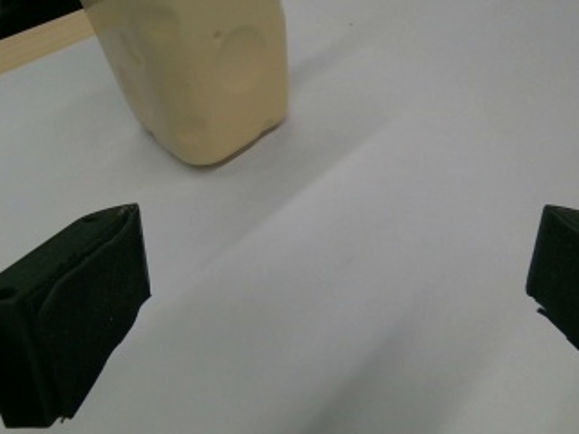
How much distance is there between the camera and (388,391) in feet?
0.52

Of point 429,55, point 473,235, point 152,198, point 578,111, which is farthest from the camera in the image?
point 429,55

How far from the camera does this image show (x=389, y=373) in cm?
16.4

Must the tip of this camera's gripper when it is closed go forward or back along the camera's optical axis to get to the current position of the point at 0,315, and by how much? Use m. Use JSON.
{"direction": "back", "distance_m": 0.052}

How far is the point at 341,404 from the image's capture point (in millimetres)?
158

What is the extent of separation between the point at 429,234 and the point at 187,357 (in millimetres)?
132

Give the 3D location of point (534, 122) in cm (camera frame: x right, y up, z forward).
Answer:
(16.2, 6.3, 25.0)

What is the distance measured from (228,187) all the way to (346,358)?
0.12 metres

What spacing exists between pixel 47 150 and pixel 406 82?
244 millimetres

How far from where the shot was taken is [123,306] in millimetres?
84

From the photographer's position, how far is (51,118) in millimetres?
272

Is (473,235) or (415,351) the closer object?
(415,351)

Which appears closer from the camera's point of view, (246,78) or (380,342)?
(380,342)

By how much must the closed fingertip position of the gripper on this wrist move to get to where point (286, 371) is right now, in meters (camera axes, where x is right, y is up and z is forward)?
(-0.017, -0.064, 0.055)

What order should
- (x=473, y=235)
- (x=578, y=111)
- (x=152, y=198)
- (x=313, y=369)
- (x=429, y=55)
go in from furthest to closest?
(x=429, y=55) → (x=578, y=111) → (x=152, y=198) → (x=473, y=235) → (x=313, y=369)

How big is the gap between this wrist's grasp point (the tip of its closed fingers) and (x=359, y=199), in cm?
11.1

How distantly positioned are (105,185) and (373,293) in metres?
0.16

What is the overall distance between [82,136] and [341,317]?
7.98 inches

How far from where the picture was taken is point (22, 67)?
12.27 inches

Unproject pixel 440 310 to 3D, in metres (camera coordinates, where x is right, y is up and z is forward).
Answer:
(0.070, -0.043, 0.179)

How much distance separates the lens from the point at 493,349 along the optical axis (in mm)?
166

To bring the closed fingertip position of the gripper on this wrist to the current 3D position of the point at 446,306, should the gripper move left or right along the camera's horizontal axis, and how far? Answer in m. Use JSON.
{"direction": "right", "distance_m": 0.057}

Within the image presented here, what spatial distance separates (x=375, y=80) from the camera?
28.2 centimetres

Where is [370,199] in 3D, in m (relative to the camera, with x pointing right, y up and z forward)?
(0.045, 0.010, 0.218)

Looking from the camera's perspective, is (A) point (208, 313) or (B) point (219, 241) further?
(B) point (219, 241)

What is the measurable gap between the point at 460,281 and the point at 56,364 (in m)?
0.17

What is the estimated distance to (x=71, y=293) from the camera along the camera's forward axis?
0.07 meters
